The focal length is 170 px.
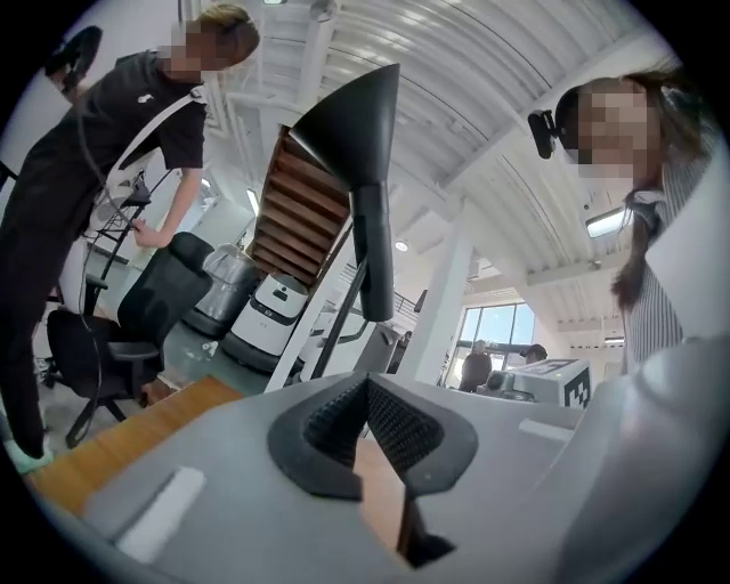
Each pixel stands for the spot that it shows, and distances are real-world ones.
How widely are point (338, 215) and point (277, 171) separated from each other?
3.434ft

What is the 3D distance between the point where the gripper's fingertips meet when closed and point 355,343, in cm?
138.4

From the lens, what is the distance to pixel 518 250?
180.4 centimetres

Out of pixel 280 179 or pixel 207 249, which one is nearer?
pixel 207 249

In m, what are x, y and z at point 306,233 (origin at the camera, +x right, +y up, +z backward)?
(-0.826, 0.821, -2.345)

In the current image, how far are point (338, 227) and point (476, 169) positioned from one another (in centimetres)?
175.3

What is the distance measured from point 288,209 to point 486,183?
7.893 feet

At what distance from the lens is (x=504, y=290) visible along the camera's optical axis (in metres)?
5.760

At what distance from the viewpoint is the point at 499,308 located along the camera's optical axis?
243.65 inches

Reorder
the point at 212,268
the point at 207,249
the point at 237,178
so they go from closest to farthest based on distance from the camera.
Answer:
the point at 207,249
the point at 212,268
the point at 237,178

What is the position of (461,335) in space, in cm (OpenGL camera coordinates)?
(457.9, -215.2, -729.7)

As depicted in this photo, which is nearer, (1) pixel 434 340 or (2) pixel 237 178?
(1) pixel 434 340

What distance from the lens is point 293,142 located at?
1.551m

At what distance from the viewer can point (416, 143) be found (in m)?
1.312

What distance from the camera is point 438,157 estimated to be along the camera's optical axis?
1362 mm

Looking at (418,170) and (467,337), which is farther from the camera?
(467,337)

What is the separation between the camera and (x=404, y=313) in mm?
7352

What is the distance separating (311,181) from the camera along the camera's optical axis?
1.925 meters

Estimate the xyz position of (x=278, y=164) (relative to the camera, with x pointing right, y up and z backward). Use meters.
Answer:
(-1.100, 1.632, -1.813)

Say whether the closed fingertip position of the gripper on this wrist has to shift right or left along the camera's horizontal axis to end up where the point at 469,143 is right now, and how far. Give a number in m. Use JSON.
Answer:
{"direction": "right", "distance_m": 0.920}

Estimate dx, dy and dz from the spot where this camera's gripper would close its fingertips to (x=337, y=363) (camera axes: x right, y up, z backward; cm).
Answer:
(-22.8, -55.3, -124.1)

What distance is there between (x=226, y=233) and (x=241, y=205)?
685 mm

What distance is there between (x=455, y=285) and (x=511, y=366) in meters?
6.291

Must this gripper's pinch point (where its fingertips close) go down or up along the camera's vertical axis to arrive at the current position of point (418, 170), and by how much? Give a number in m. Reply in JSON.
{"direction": "up", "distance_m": 1.207}

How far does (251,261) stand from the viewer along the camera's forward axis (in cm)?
188.3

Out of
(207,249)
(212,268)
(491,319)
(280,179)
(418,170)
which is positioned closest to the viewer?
(207,249)

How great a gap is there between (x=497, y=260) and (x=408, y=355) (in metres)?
1.626
